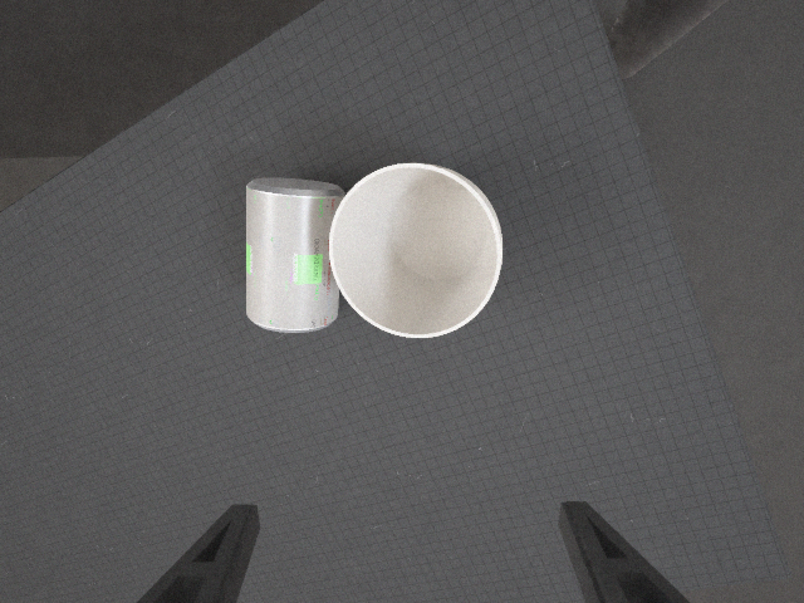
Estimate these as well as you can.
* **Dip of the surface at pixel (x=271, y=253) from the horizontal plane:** 0 degrees
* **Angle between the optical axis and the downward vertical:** 23 degrees
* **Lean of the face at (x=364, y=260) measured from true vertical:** 10 degrees
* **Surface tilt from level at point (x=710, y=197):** 0 degrees
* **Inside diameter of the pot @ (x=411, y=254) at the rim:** 10.9 centimeters
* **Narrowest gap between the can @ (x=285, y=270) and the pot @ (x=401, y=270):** 1.8 centimeters
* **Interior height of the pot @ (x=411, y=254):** 8.7 centimeters
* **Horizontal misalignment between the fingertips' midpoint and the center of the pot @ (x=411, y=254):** 5.6 centimeters
